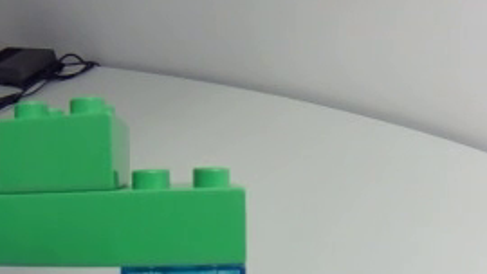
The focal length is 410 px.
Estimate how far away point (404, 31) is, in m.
0.49
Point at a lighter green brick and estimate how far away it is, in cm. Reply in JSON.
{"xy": [60, 145], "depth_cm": 9.7}
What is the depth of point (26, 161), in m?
0.10
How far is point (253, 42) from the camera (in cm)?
65.3
